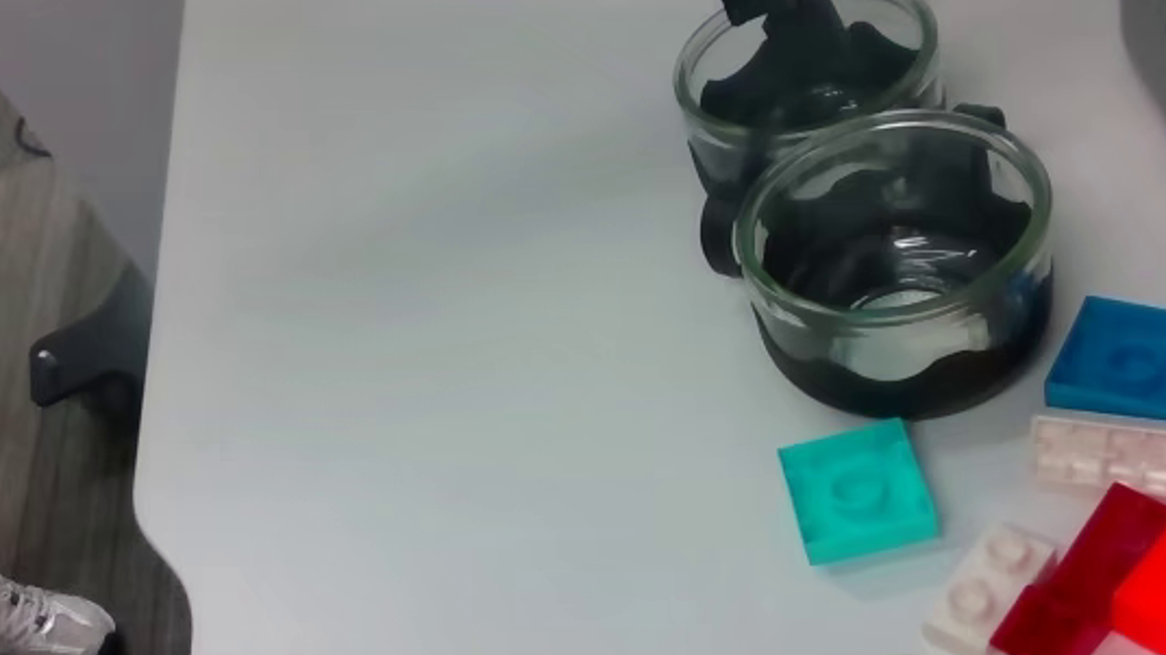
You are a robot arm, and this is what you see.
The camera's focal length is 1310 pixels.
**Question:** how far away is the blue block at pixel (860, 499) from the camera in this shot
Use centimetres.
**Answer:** 32.3 centimetres

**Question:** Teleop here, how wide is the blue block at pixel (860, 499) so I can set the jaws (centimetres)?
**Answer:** 3.1 centimetres

